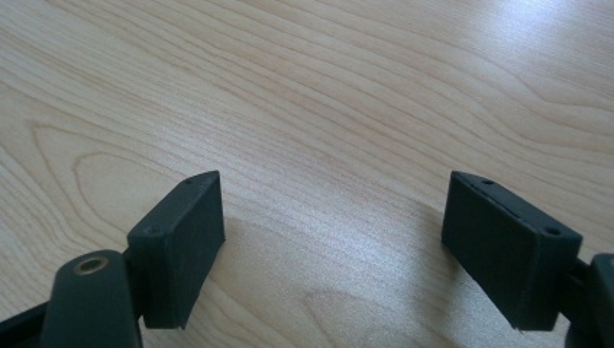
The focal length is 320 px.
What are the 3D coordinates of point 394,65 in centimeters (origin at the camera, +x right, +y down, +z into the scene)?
(4.0, -4.9, 14.3)

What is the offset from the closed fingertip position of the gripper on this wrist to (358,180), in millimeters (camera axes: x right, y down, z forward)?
(10, -4, 3)

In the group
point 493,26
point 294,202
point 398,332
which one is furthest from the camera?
point 493,26

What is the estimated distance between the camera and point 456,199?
8.3cm

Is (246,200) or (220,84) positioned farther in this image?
(220,84)

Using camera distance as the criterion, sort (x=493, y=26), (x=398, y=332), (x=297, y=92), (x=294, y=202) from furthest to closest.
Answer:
(x=493, y=26), (x=297, y=92), (x=294, y=202), (x=398, y=332)

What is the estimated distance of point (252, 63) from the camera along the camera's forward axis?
0.473ft

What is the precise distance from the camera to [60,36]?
0.153 metres

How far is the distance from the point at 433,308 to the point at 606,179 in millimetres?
84

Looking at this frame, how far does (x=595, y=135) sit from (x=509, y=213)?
95 millimetres

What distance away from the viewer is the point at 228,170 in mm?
117

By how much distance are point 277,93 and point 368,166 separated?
5.1cm

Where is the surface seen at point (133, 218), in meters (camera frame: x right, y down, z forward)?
(-0.059, 0.015, 0.108)

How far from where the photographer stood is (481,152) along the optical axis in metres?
0.121

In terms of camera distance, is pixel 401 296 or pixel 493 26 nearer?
pixel 401 296

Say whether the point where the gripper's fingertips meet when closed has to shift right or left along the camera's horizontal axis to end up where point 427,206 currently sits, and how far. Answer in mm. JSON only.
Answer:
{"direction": "right", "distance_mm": 34}

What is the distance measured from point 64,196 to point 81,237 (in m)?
0.019

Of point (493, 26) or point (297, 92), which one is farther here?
point (493, 26)

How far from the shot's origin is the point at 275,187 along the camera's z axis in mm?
114

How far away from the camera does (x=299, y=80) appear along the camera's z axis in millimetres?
139

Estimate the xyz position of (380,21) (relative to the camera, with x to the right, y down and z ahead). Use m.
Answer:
(0.037, -0.077, 0.159)

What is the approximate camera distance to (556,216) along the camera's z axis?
108 millimetres

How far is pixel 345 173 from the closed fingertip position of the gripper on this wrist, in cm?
1.0

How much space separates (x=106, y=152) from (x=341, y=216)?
92mm

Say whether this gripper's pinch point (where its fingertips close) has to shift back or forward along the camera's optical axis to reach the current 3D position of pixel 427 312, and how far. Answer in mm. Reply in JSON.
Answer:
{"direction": "back", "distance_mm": 19}

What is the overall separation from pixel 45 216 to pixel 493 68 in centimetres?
18.9

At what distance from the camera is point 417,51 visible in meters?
0.148
